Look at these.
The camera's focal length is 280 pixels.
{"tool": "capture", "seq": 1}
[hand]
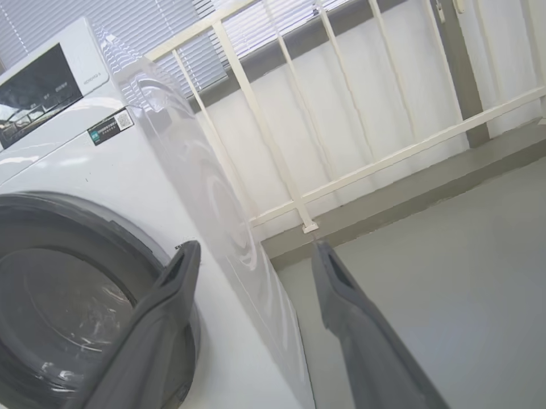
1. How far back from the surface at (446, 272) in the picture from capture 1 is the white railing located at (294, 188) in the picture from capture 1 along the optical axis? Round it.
Close to 38 centimeters.
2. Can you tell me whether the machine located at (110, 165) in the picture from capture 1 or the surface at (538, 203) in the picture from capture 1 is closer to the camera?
The machine located at (110, 165) in the picture from capture 1, by the look of it.
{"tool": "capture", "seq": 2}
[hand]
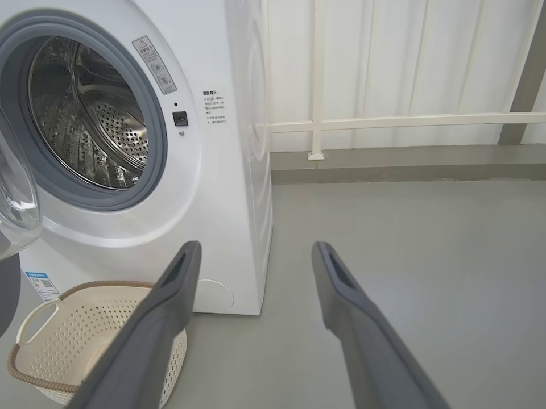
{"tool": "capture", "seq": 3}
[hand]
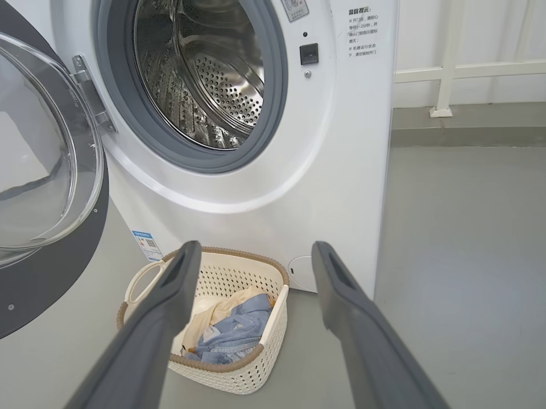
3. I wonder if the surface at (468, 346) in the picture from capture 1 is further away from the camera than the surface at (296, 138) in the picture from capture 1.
No
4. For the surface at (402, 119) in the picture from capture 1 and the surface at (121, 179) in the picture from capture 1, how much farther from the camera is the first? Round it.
Just about 79 centimeters.
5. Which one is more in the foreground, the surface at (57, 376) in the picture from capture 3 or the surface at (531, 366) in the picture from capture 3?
The surface at (531, 366) in the picture from capture 3.
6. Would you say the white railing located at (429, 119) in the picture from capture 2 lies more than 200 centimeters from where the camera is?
No
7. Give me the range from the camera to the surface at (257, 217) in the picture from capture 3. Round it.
It's 49 centimeters away.
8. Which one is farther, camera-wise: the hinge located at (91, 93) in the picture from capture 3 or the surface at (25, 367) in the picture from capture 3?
The surface at (25, 367) in the picture from capture 3 is further.
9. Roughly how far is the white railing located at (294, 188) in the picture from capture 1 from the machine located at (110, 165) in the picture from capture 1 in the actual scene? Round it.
About 87 centimeters.
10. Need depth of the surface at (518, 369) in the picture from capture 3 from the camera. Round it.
Estimated at 41 centimeters.
